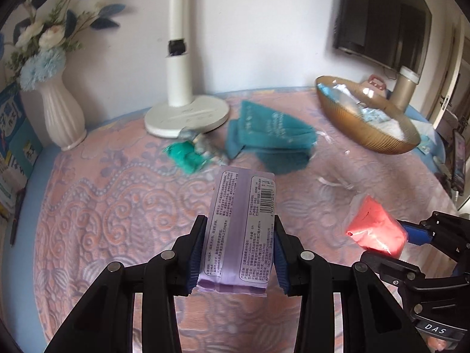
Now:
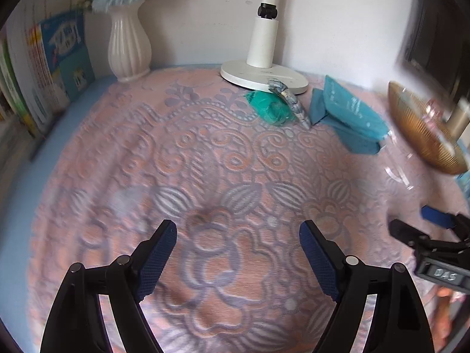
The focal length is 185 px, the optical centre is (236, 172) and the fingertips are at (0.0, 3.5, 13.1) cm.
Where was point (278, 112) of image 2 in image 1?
[194, 161]
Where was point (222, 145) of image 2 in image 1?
[152, 208]
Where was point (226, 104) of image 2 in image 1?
[151, 162]
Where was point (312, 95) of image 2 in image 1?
[228, 128]
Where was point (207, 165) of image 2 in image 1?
[143, 230]
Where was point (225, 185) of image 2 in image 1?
[159, 245]
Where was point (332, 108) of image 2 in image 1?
[247, 139]
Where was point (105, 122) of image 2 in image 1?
[60, 203]
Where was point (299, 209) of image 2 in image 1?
[225, 251]
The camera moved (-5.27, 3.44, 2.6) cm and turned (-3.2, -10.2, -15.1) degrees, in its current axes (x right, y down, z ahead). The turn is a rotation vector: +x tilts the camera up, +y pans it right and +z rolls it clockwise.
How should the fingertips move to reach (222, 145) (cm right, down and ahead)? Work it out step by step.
Match in image 1: (152, 208)
Lens distortion: too large to triangulate
Depth ≈ 18.3 cm
Right of the camera = (x - centre x) × depth / focal length = (222 - 236) × 18.3 / 185 = -1.4 cm
Down from the camera = (y - centre y) × depth / focal length = (145 - 172) × 18.3 / 185 = -2.7 cm
Offset = (right, down, depth) - fingertips = (-1.4, -2.7, 18.3) - (0.0, 3.5, 13.1) = (-1.4, -6.2, 5.2) cm
Between the fingers? no
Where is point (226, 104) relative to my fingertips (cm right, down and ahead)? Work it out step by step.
Match in image 1: (151, 162)
Lens distortion: too large to triangulate
Depth ≈ 22.8 cm
Right of the camera ≈ -1.3 cm
Down from the camera ≈ -8.7 cm
Offset = (right, down, depth) - fingertips = (-1.3, -8.7, 22.8) - (0.0, 3.5, 13.1) = (-1.3, -12.2, 9.7) cm
Between the fingers? no
